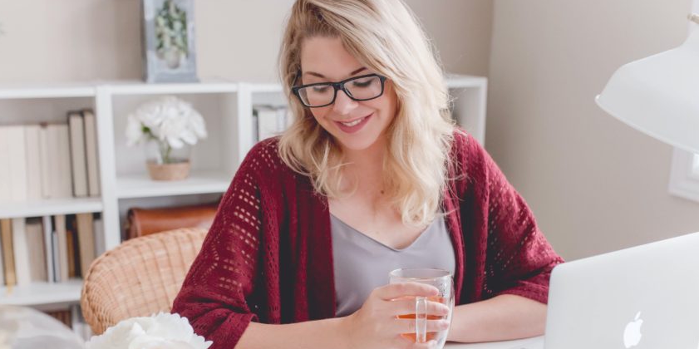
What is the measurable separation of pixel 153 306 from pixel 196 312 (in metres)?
0.57

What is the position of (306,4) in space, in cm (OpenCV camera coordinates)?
(-9, -35, 144)

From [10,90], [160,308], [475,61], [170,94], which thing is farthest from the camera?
[475,61]

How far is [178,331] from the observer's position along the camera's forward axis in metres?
0.85

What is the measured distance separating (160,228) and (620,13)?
5.80ft

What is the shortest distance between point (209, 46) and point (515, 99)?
4.20ft

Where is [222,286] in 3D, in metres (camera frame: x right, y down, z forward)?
(-0.25, 0.22, 1.34)

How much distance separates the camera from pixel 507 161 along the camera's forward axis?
3.02 meters

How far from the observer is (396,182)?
1.54 metres

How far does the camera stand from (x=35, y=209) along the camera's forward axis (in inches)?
92.1

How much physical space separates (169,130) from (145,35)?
35 centimetres

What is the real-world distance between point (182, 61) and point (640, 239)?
170cm

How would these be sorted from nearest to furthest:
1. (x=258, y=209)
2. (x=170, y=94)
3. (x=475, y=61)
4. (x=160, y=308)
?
(x=258, y=209) → (x=160, y=308) → (x=170, y=94) → (x=475, y=61)

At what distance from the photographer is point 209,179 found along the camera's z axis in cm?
262

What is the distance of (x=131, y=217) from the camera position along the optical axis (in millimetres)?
2587

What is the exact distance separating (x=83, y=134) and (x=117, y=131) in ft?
0.67

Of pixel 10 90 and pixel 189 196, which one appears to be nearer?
pixel 10 90

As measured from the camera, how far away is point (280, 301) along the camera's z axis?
151cm

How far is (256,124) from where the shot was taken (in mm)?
2635

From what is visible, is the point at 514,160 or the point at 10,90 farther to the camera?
the point at 514,160

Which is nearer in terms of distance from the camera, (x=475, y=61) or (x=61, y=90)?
(x=61, y=90)

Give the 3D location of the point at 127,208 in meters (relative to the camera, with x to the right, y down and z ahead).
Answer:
(-0.88, 0.14, 2.72)

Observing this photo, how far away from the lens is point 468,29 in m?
3.10
